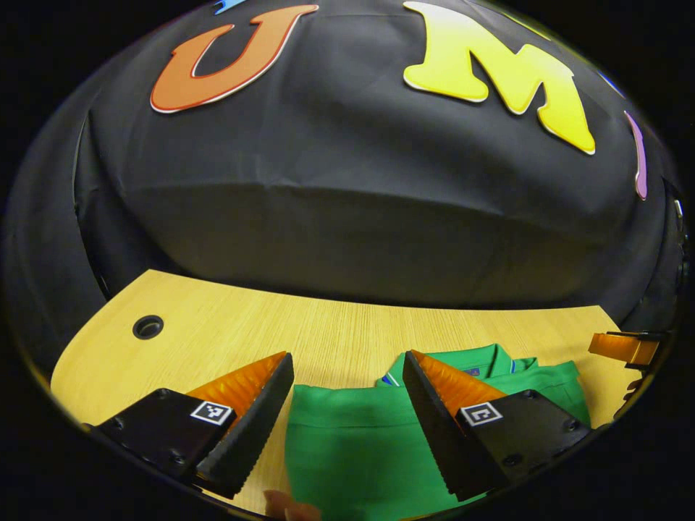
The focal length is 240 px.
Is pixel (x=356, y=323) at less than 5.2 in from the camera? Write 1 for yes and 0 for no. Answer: 0
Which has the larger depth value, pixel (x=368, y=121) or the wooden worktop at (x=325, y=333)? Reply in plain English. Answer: Of the two, pixel (x=368, y=121) and the wooden worktop at (x=325, y=333), the farther is the wooden worktop at (x=325, y=333).
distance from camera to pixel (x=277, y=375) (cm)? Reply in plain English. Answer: In camera coordinates, pixel (x=277, y=375) has a depth of 10.9 cm.
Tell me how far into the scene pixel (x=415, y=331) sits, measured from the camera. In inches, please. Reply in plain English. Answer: The range from the camera to pixel (x=415, y=331) is 10.4 in.
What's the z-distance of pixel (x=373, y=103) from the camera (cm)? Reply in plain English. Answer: The estimated depth of pixel (x=373, y=103) from the camera is 19.4 cm.
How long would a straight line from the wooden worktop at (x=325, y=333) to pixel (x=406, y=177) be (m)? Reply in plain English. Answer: Pixel (x=406, y=177) lies at a distance from the wooden worktop at (x=325, y=333) of about 0.217 m.
